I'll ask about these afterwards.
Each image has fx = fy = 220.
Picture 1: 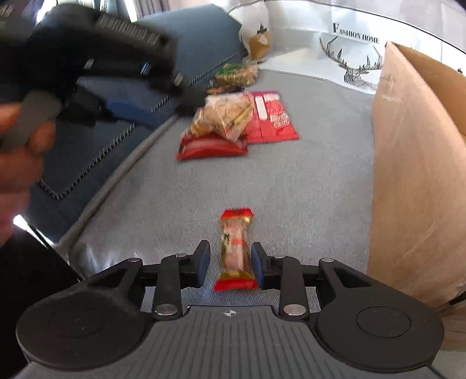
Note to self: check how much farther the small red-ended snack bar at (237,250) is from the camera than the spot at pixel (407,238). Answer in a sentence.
The range offset of the small red-ended snack bar at (237,250) beyond the spot at pixel (407,238) is 4.4 cm.

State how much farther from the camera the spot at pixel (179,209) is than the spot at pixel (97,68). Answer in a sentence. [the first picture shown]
How much farther the spot at pixel (179,209) is than the spot at pixel (97,68) from the camera: 11.1 cm.

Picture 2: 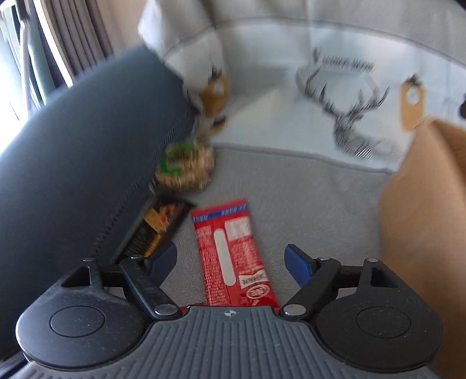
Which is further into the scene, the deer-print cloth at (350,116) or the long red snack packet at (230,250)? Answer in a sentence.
As for the deer-print cloth at (350,116) and the long red snack packet at (230,250), the farther away is the deer-print cloth.

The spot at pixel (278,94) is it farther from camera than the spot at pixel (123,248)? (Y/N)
Y

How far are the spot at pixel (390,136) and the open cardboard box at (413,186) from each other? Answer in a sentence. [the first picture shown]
The actual distance between the spot at pixel (390,136) and the open cardboard box at (413,186) is close to 9.8 cm.

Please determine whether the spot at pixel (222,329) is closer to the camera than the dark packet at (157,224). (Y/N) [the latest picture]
Y

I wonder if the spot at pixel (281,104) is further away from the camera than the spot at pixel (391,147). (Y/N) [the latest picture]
Y

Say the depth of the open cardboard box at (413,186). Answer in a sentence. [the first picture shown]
The distance from the camera to the open cardboard box at (413,186) is 9.9 cm.

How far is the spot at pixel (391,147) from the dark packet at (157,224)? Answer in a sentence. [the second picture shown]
The spot at pixel (391,147) and the dark packet at (157,224) are 36.5 cm apart.

